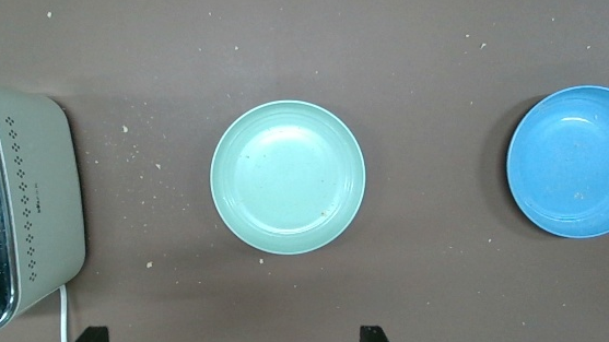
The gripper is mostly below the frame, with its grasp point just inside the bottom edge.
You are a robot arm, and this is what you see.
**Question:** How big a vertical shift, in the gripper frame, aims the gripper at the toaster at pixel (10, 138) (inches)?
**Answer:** 3.0 in up

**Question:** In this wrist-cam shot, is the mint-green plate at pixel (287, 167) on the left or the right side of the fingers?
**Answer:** Right

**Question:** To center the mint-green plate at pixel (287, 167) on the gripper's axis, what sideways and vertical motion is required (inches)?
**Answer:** 1.6 in to the right, 1.5 in up

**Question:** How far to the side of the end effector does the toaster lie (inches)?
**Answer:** 9.3 in to the left

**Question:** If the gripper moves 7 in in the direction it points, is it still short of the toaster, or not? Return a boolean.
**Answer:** True

